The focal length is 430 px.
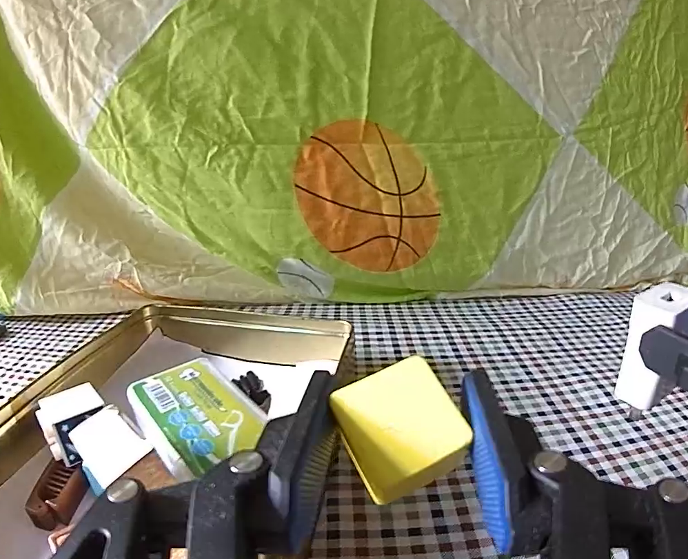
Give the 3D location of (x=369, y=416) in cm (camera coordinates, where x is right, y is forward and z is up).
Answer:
(0.6, 10.1, -3.4)

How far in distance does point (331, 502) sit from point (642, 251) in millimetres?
533

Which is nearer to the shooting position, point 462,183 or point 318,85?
point 318,85

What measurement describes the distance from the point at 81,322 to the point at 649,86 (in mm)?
790

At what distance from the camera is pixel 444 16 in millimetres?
373

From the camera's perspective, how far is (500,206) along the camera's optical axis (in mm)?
444

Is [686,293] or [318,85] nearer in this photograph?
[686,293]

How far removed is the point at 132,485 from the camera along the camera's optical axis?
73 millimetres

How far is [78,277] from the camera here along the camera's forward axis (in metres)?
0.426

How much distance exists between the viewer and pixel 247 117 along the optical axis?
38.4 cm

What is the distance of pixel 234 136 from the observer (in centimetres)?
38.9

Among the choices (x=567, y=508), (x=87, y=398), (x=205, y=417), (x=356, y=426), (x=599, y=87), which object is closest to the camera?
(x=567, y=508)

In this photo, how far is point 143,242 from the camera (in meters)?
0.432

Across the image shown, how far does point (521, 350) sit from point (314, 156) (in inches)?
10.93

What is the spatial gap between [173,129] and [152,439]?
1.020ft

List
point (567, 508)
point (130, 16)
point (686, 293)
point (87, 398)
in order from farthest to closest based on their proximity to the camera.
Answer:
1. point (130, 16)
2. point (87, 398)
3. point (686, 293)
4. point (567, 508)

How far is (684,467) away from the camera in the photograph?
0.633 feet

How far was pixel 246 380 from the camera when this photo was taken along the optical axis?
0.789 feet

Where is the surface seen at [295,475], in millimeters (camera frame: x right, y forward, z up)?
(-11, 78, -39)

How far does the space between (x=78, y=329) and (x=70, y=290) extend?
0.050m

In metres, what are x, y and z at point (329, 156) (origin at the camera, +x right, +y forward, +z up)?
(-0.016, 0.407, 0.122)

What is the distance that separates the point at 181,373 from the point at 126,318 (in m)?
0.164

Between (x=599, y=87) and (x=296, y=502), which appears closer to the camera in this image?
(x=296, y=502)
